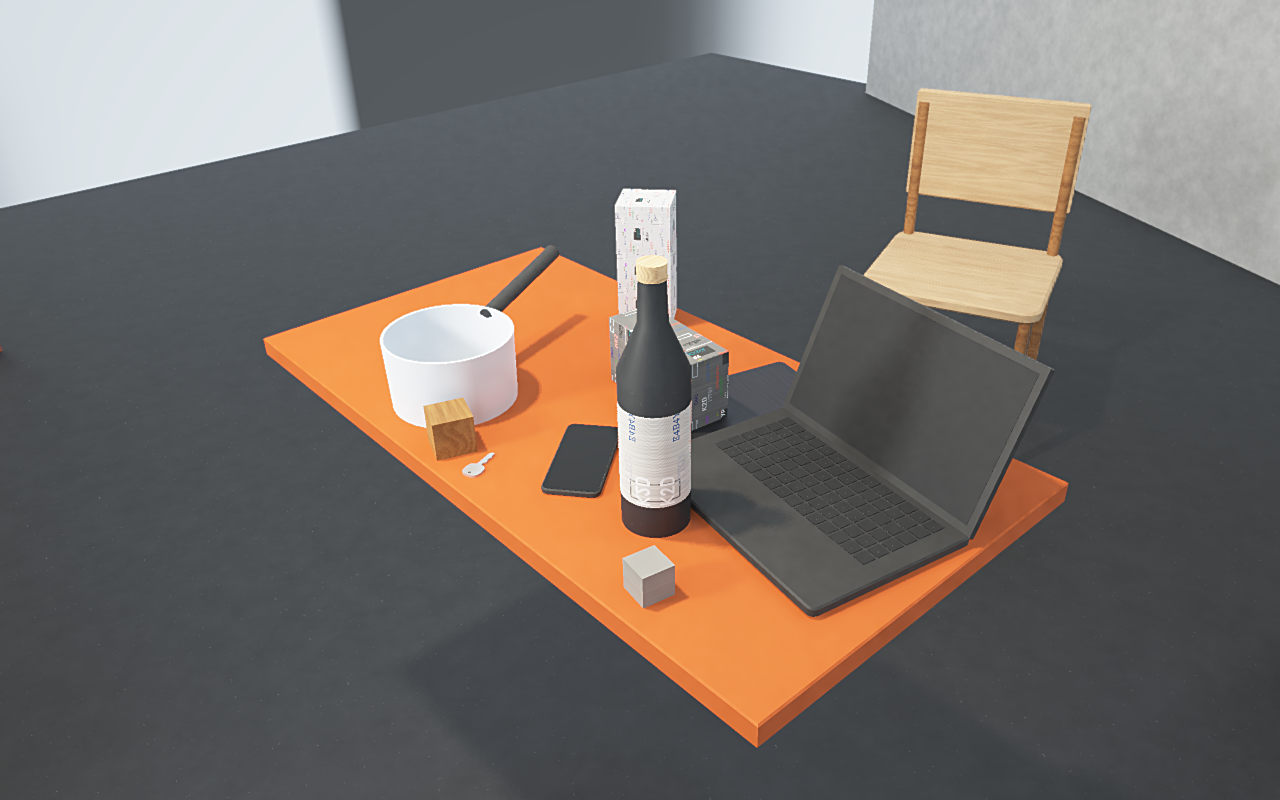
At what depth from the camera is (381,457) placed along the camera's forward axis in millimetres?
2694

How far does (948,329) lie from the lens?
1.073 meters

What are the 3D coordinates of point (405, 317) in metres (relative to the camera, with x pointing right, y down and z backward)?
(-0.313, -0.110, -1.329)

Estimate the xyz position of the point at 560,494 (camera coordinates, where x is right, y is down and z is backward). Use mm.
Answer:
(-90, 107, -1131)

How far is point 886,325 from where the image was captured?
1142 mm

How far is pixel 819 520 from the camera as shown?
106.0 cm

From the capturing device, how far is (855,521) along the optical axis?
1.057m

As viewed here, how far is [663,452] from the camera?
1.008 metres

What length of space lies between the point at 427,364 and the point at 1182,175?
3.627 meters

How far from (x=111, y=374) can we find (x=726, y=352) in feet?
8.548

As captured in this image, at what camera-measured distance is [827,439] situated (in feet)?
3.929

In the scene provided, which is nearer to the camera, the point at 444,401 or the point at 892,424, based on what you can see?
the point at 892,424

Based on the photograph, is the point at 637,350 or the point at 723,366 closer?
the point at 637,350

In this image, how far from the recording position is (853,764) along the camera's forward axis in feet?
5.895

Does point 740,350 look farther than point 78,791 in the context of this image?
No

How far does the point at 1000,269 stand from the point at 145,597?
2.192 m

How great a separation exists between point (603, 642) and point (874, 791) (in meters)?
0.614
